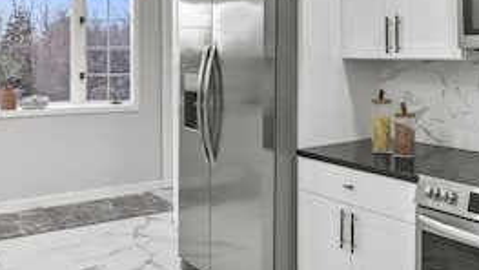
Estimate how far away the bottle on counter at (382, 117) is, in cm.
297.1
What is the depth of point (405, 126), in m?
2.852
